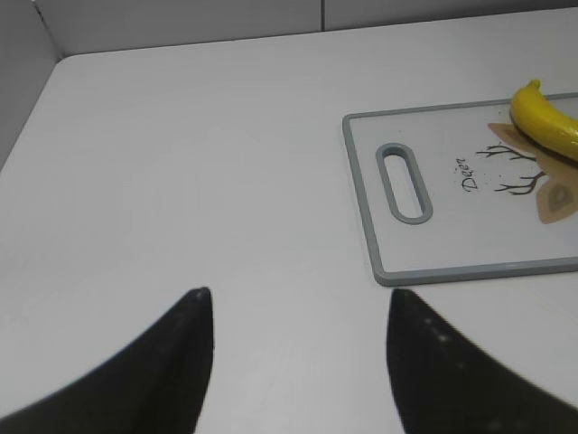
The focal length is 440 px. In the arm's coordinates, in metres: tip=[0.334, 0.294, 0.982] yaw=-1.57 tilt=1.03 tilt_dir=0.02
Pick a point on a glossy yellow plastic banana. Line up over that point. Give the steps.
Glossy yellow plastic banana: at (553, 128)
Spot straight below the gripper: below the image
Gap right in the image ~ 0.249 m
Gap up in the image ~ 0.286 m
Image right, in the arm's axes = (cos(yaw), sin(yaw)) = (cos(-1.57), sin(-1.57)) = (0.001, -1.000)
Image up, in the arm's axes = (-sin(yaw), cos(yaw)) = (1.000, 0.001)
Move = gap right * image right + gap up * image up = 0.249 * (0.001, -1.000) + 0.286 * (1.000, 0.001) = (0.286, -0.249) m
Goal = tip + move = (0.334, 0.294) + (0.286, -0.249) = (0.620, 0.045) m
Length of the move = sqrt(0.286**2 + (-0.249)**2) = 0.379 m
Lined up already (within 0.02 m)? 0.379 >= 0.02, so no
